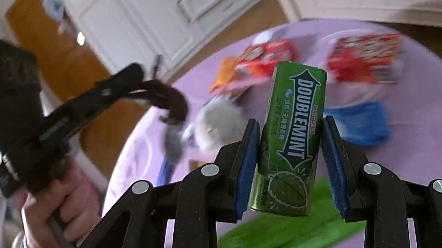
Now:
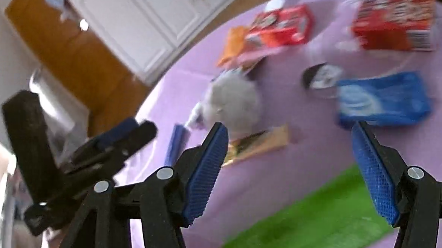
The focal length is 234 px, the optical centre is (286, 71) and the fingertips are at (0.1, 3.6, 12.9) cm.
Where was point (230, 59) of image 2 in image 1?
[220, 86]
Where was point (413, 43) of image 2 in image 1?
[378, 76]
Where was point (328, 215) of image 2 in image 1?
[299, 220]
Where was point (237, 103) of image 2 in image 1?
[226, 125]
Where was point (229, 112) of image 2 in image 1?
[218, 132]
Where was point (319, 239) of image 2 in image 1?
[289, 240]
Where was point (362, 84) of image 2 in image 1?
[332, 112]
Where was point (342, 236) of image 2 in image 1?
[309, 238]
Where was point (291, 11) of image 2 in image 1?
[276, 45]
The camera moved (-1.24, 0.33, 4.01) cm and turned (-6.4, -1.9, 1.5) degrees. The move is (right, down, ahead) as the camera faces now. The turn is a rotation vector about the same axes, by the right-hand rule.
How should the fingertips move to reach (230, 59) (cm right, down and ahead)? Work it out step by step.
In image 1: (220, 86)
Lens distortion: small
Corrected for the turn = (220, 86) rotated by (6.4, 1.9, -1.5) degrees = (228, 61)
Disparity in x = 228 - 230 = -2 px, too small to triangulate
Estimated depth: about 36.0 cm
Right of the camera = (x - centre x) * depth / focal length = (230 - 286) * 36.0 / 234 = -8.6 cm
Down from the camera = (y - centre y) * depth / focal length = (59 - 71) * 36.0 / 234 = -1.8 cm
Offset = (right, down, depth) - fingertips = (-8.6, -1.8, 36.0) - (0.1, 3.6, 12.9) = (-8.7, -5.4, 23.1) cm
Between the fingers? no
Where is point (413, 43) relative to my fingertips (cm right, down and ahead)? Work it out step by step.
In image 1: (378, 76)
Lens distortion: too large to triangulate
Estimated depth: about 20.1 cm
Right of the camera: about 12.3 cm
Down from the camera: about -2.7 cm
Offset = (right, down, depth) - fingertips = (12.3, -2.7, 20.1) - (0.1, 3.6, 12.9) = (12.2, -6.3, 7.2) cm
Between the fingers? no
